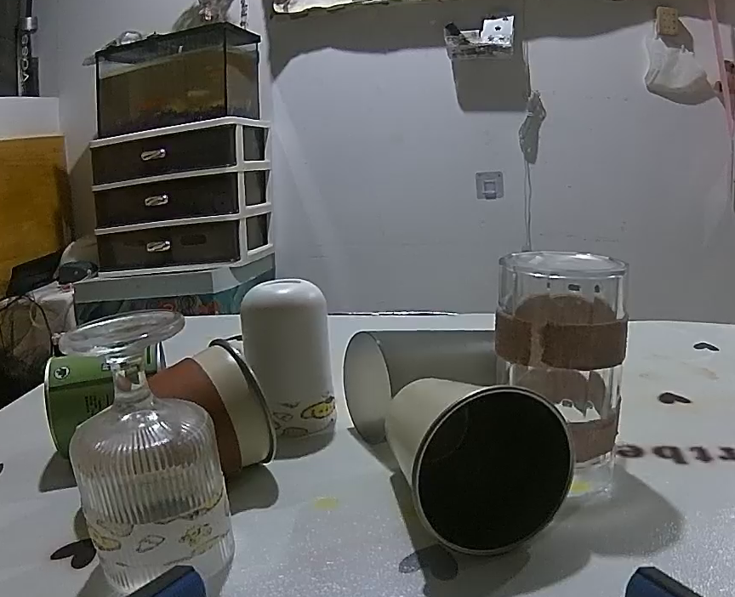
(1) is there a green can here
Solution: Yes.
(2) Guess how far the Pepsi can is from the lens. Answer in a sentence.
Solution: I can't tell, because I don't see any Pepsi can.
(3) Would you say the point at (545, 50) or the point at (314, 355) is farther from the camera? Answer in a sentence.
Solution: Between the point at (545, 50) and the point at (314, 355), the one lying at greater depth is the point at (545, 50).
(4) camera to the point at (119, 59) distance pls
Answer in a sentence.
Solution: Judging by eye, the point at (119, 59) is 120.1 cm from the camera.
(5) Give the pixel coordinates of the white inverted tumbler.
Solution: (287, 361)
